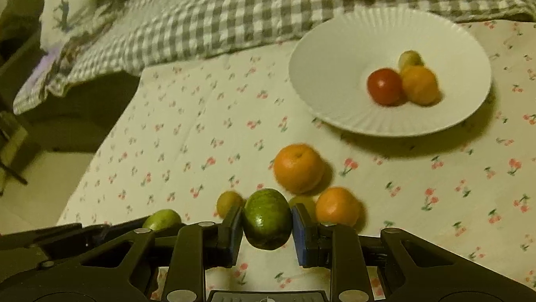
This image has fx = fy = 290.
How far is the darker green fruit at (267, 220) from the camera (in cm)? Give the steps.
True size: about 2.9 cm
Endpoints: (264, 188), (270, 250)
Apparent size = sqrt((270 - 264)^2 + (250 - 188)^2) = 62 px
Distance from the camera = focal length * true size / apparent size = 290 * 2.9 / 62 = 13.6 cm
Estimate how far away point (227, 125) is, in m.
0.34
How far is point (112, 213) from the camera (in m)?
0.31
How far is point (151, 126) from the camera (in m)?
0.40
